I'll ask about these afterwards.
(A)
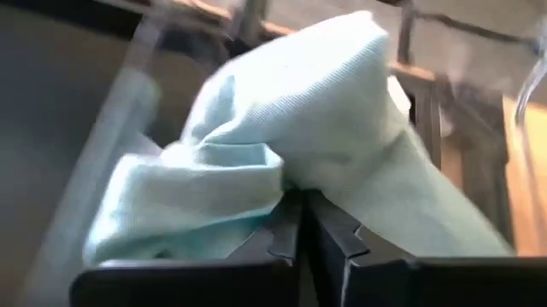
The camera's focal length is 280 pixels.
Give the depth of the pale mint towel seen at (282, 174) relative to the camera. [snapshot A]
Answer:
Depth: 97 millimetres.
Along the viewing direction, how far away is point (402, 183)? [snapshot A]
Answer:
Depth: 107 millimetres.
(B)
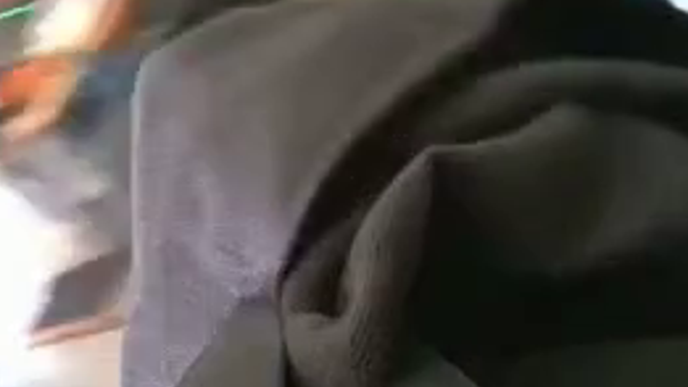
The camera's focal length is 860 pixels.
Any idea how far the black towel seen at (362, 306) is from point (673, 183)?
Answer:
It comes to 49 millimetres.
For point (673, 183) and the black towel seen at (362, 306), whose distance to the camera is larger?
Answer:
I think point (673, 183).
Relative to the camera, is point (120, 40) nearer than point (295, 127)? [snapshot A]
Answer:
no
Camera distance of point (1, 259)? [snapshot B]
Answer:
Around 3733 millimetres.
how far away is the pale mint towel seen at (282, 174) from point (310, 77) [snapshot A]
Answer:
Approximately 34 millimetres.
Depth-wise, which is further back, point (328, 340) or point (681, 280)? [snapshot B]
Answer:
I'd go with point (681, 280).
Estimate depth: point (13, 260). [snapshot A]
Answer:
I'd say 142 millimetres.
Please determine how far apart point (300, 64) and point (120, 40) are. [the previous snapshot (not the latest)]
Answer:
It's about 164 millimetres.
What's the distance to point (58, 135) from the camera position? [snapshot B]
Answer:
Roughly 3820 millimetres.
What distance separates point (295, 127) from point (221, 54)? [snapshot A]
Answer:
Straight line: 128 millimetres.
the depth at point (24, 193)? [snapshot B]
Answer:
Approximately 3767 millimetres.
